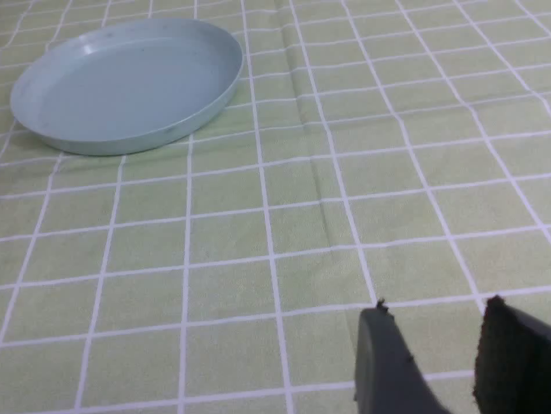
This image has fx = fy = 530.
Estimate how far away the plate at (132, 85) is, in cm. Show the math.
Actual size: about 18.4 cm
Edge pixels: (13, 114), (243, 61)
Size in the image = sqrt((243 - 13)^2 + (114 - 61)^2) = 236 px
Distance = focal length * actual size / size in the image = 530 * 18.4 / 236 = 41.3 cm
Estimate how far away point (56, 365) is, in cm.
25.9
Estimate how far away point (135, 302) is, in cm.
28.0
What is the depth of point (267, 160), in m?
0.35
